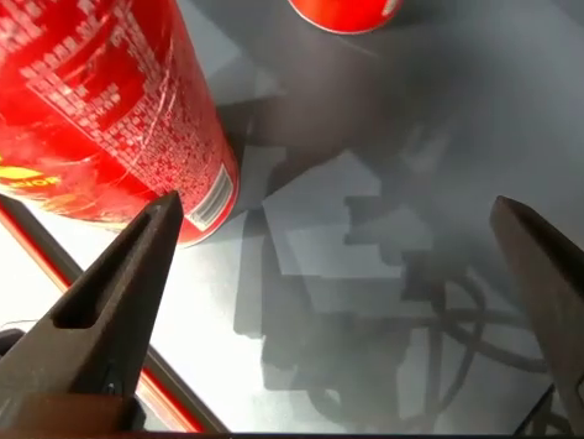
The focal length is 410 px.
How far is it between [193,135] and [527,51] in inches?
9.57

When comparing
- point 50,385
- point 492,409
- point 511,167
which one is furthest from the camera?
point 511,167

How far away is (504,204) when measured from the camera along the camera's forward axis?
111 millimetres

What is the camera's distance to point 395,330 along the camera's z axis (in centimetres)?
20.7

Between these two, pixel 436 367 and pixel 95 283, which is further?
pixel 436 367

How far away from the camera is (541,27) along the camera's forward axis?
260 mm

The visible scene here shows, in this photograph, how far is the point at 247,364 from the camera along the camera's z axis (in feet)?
0.655

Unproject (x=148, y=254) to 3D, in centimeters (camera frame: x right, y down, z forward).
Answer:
(-3.3, 0.8, 9.5)

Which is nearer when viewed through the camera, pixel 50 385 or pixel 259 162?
pixel 50 385

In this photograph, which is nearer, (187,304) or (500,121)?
(187,304)

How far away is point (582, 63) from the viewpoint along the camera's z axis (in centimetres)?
25.7

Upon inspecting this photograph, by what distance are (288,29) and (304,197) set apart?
10.7 centimetres

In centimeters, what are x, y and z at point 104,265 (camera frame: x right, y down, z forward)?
(-4.0, 1.0, 8.9)

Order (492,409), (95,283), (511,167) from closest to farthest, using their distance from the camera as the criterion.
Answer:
(95,283) < (492,409) < (511,167)

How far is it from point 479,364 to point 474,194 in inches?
3.66

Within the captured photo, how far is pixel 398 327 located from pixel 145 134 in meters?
0.161

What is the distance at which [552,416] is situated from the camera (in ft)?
0.659

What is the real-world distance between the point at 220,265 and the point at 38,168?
0.421 feet

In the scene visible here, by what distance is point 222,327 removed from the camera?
204 millimetres

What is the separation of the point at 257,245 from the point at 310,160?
57 millimetres

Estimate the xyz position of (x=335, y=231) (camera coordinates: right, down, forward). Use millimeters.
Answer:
(24, 7, 218)

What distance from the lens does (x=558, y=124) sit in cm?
24.6

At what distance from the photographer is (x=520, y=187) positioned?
23.3 centimetres
